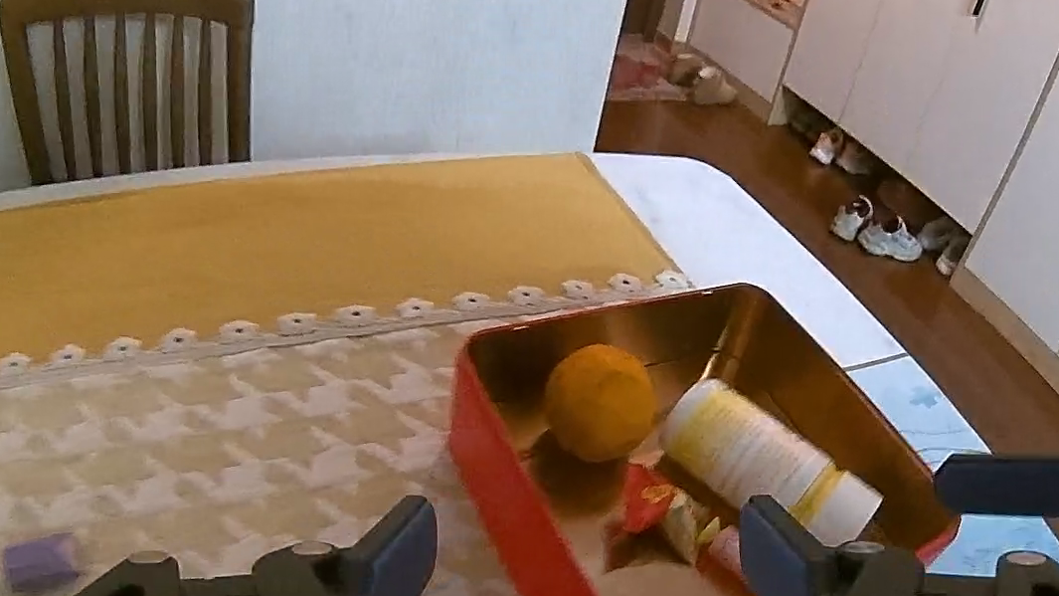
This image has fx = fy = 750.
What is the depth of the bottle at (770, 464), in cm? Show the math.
True size: about 4.2 cm
Opposite edges: (741, 507), (793, 432)
Size in pixels = sqrt((793 - 741)^2 + (507 - 432)^2) = 91 px
Depth = focal length * true size / size in pixels = 750 * 4.2 / 91 = 34.6 cm
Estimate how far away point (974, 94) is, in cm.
185.0
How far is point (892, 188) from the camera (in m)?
2.319
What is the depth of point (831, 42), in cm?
230.4
